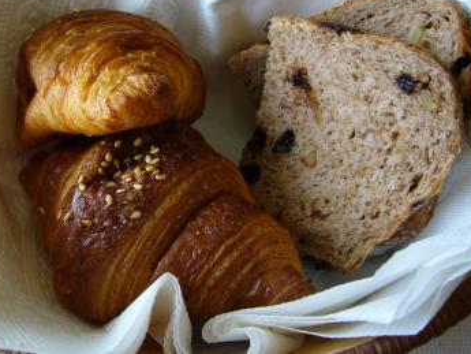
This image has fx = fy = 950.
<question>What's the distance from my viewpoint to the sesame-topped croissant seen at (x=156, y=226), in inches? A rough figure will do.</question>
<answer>about 15 inches</answer>
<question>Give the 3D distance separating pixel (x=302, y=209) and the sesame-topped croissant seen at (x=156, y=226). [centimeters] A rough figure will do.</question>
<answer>about 8 centimeters</answer>
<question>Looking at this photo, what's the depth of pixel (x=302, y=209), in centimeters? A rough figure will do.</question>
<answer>about 44 centimeters</answer>
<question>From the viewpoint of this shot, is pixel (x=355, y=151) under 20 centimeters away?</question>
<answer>no</answer>
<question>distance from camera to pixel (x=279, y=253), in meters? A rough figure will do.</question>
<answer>about 0.39 meters</answer>
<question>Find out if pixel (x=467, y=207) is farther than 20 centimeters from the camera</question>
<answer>yes</answer>
